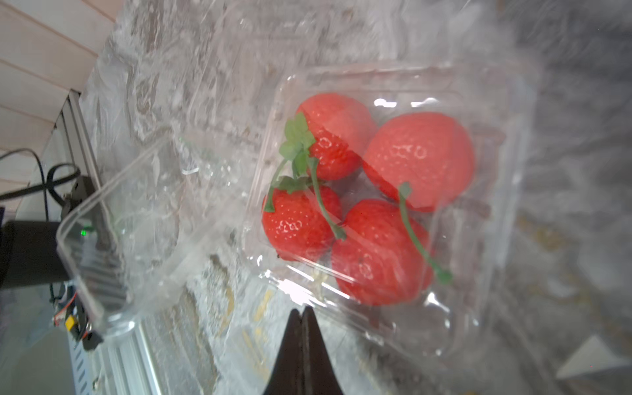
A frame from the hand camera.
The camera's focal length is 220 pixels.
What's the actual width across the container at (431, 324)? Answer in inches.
Roughly 5.5 in.
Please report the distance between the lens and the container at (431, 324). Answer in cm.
Roughly 9.7 cm.
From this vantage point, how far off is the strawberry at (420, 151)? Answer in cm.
Roughly 8.9 cm.
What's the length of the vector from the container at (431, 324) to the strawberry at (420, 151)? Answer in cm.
Roughly 7.0 cm.
